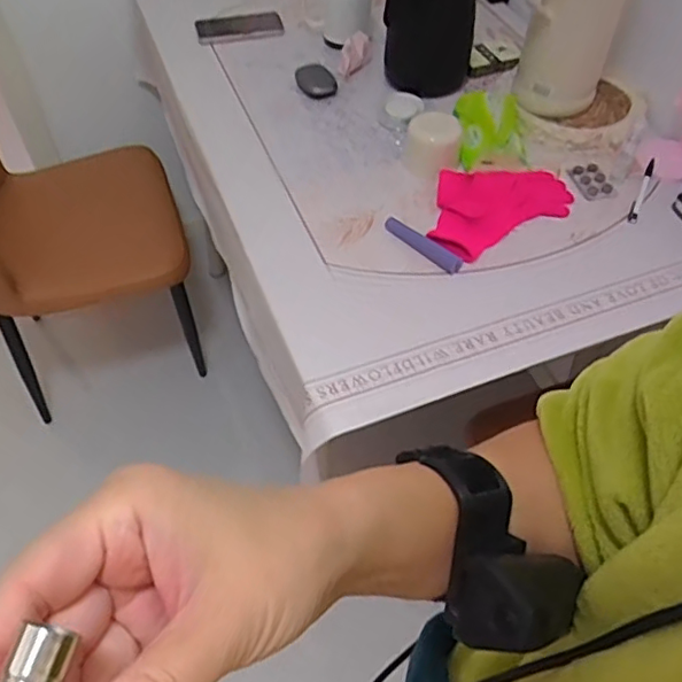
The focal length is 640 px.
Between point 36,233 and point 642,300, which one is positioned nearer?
point 642,300

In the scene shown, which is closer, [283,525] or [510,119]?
[283,525]

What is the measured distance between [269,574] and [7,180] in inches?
54.05

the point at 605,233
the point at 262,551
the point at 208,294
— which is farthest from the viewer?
the point at 208,294

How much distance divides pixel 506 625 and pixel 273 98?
1.022 metres

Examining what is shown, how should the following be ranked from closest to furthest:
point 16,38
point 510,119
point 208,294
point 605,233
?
point 605,233, point 510,119, point 16,38, point 208,294

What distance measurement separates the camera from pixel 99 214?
1280 mm

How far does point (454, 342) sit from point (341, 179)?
1.131ft

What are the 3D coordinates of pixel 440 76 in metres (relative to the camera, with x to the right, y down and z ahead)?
(0.174, -0.465, 1.132)

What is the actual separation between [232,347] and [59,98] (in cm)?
74.8

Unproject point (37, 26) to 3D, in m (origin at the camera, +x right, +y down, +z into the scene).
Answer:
(-0.645, -0.667, 1.369)

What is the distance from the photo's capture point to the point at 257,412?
1854mm

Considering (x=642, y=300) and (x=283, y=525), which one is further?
(x=642, y=300)

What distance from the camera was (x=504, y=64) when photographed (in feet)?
3.761

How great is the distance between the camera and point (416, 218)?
897 mm

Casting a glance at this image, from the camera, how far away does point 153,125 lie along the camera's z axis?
5.237 ft

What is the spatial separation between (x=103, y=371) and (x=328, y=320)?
1.054m

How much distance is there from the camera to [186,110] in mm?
1078

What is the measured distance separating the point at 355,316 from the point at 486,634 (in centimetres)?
61.3

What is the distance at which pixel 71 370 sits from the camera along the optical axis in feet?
5.462

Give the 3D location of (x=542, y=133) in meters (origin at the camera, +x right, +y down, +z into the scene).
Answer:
(0.315, -0.324, 1.007)

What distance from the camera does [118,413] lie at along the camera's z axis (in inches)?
66.55

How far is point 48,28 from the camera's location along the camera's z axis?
137.1 centimetres
